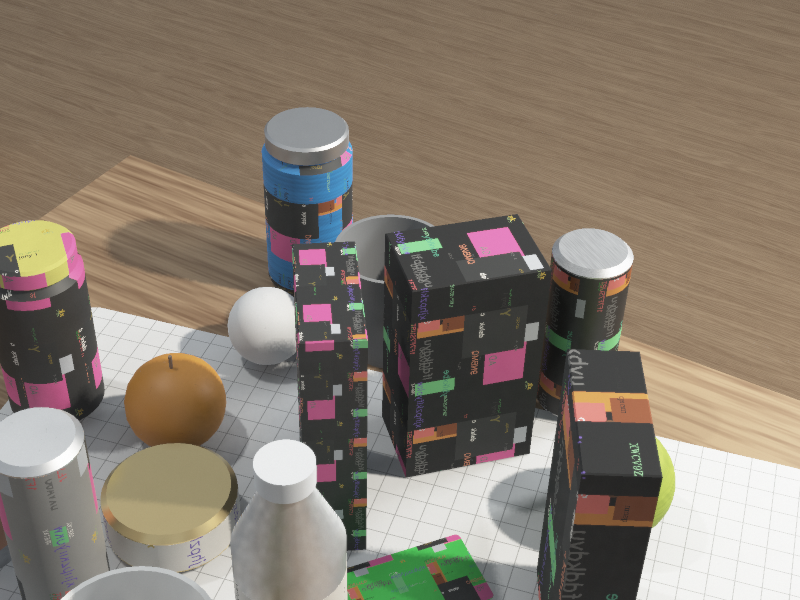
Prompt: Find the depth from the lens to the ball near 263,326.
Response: 35.2 inches

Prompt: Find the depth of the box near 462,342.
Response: 30.8 inches

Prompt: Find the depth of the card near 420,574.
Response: 30.8 inches

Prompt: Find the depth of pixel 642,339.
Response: 76.7 inches

